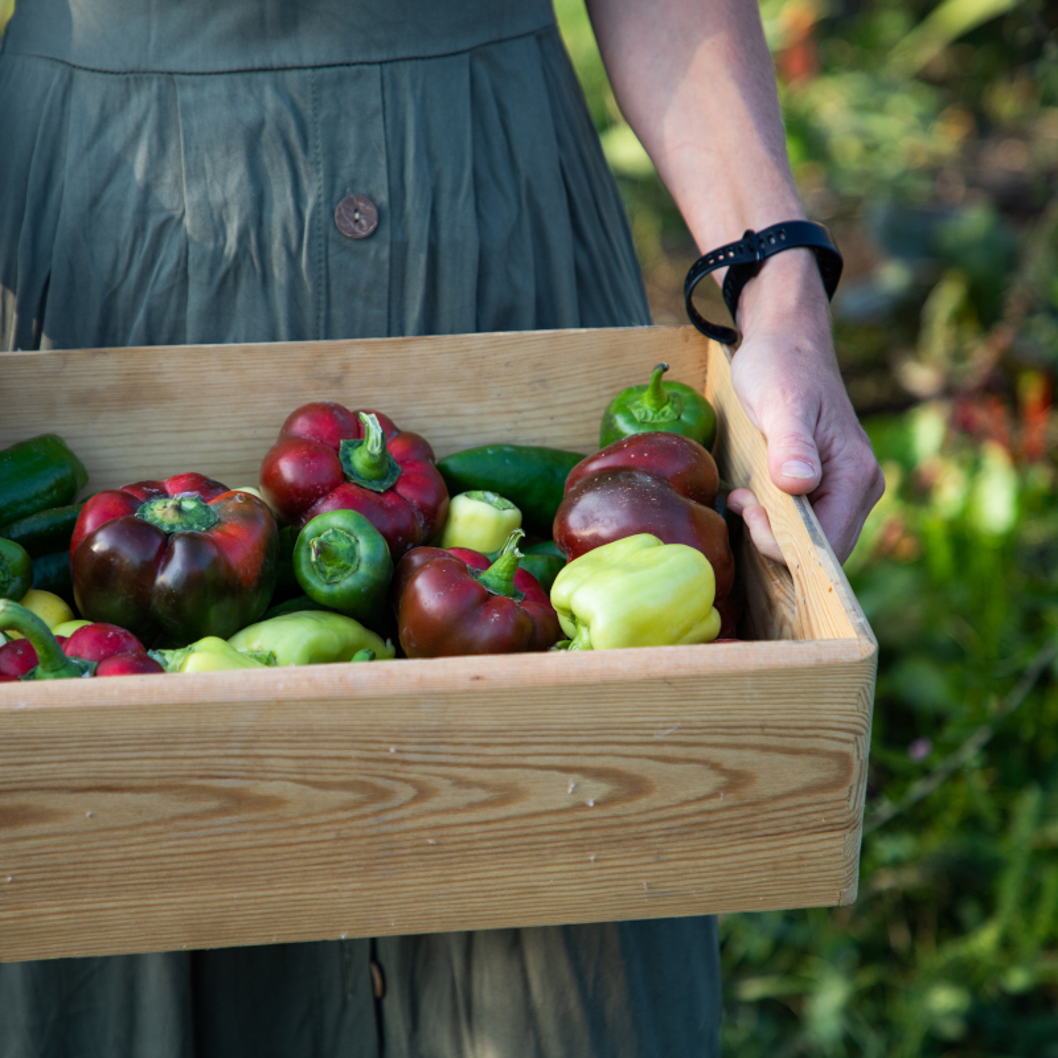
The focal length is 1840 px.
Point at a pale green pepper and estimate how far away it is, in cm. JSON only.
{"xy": [636, 595], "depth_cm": 78.4}
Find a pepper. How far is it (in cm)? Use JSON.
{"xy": [176, 564], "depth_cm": 80.8}
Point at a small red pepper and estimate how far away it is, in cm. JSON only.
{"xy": [355, 474], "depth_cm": 89.4}
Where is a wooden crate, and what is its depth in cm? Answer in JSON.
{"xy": [377, 732], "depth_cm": 69.9}
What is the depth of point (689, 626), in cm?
80.3
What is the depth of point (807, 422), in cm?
83.8
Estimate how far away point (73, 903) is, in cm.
71.6
